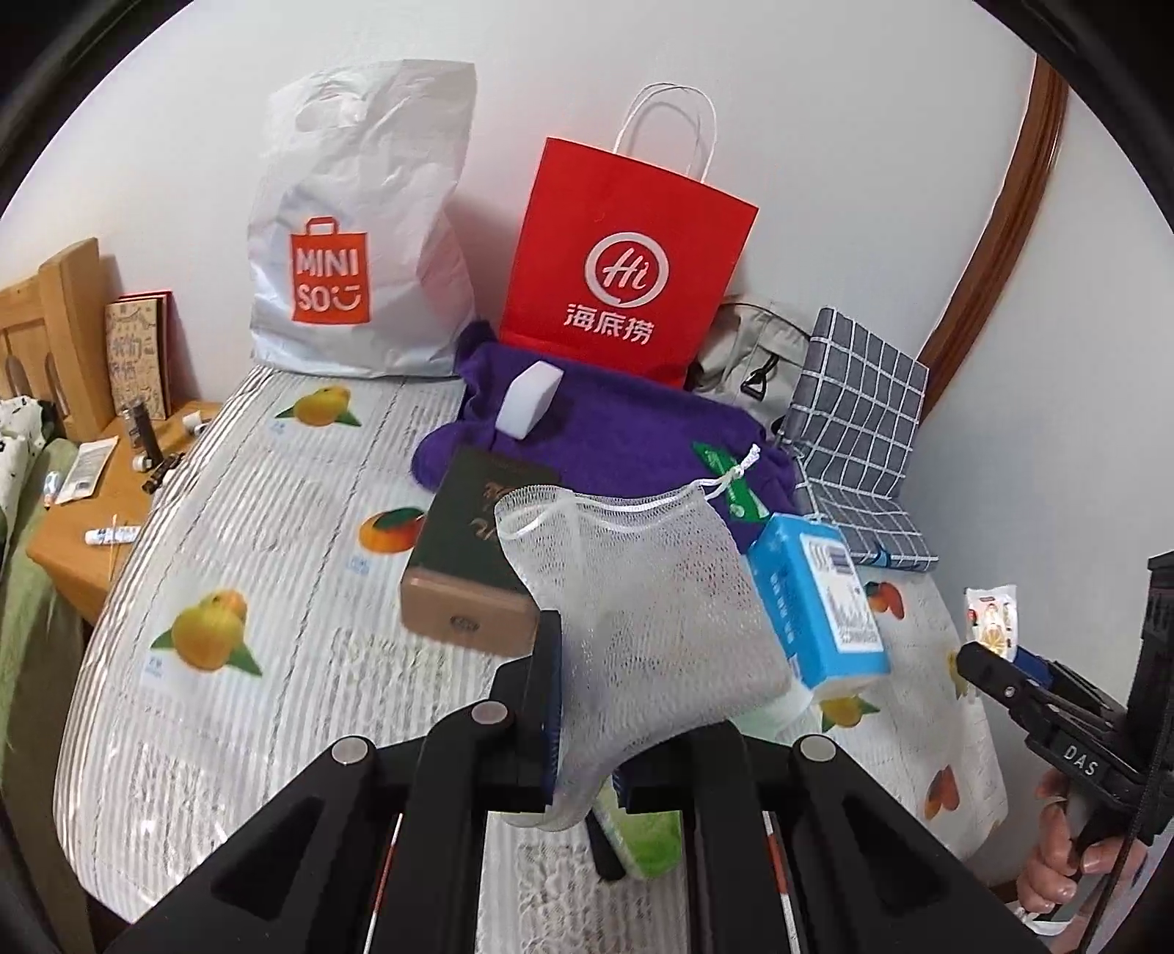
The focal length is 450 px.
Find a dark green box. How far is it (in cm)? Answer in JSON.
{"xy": [469, 558], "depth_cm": 24.8}
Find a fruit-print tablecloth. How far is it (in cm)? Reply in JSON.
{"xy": [241, 574], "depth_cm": 24.9}
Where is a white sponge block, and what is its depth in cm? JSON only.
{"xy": [527, 401], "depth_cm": 38.1}
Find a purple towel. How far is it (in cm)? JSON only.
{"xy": [622, 433], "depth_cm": 47.5}
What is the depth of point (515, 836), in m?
0.201
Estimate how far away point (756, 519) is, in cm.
43.0
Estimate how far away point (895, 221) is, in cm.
44.8
